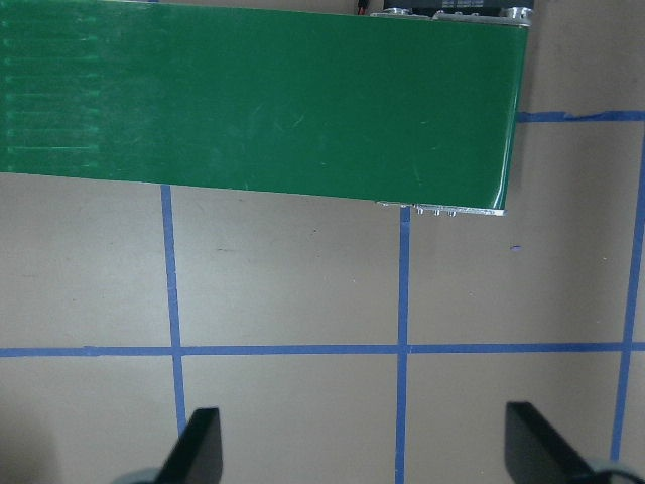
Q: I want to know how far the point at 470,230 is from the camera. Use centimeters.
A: 48.5 centimeters
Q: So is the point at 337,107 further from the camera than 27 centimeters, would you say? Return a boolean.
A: True
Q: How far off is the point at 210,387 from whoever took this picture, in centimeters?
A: 51.8 centimeters
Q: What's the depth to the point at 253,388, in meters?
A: 0.517 meters
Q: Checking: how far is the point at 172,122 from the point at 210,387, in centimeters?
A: 29.0 centimeters
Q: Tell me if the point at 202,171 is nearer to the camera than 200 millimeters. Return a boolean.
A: False
